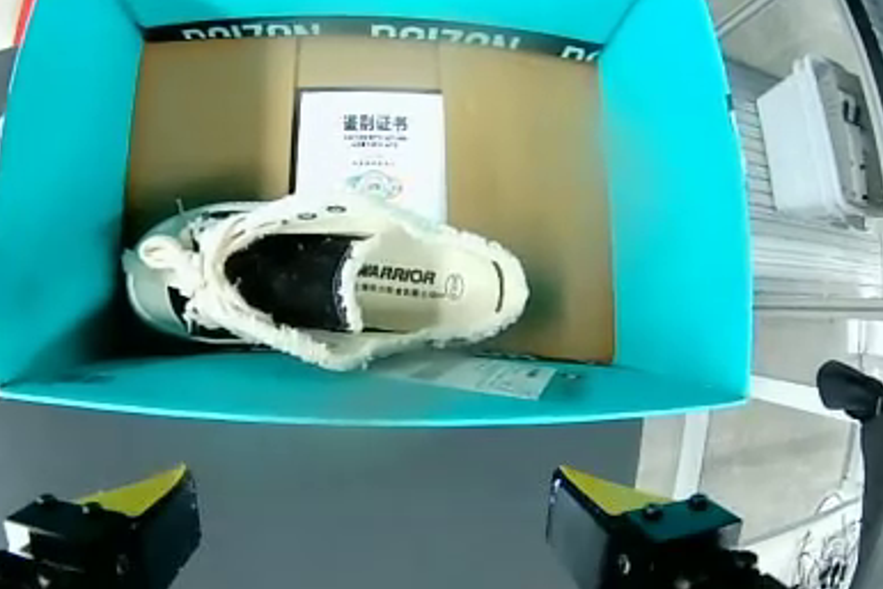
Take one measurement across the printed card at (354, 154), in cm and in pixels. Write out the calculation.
Real size ≈ 11.2 cm
Edges: (297, 154), (446, 154)
Size in pixels = 446 − 297 = 149 px
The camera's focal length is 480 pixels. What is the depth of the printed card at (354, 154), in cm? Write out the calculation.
Distance = focal length × real size ÷ size in pixels = 480 × 11.2 ÷ 149 = 36.1 cm
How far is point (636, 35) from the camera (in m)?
0.278
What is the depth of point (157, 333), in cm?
33.4
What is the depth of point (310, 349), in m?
0.242
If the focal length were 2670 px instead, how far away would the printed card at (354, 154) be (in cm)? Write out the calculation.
Distance = focal length × real size ÷ size in pixels = 2670 × 11.2 ÷ 149 = 200.7 cm
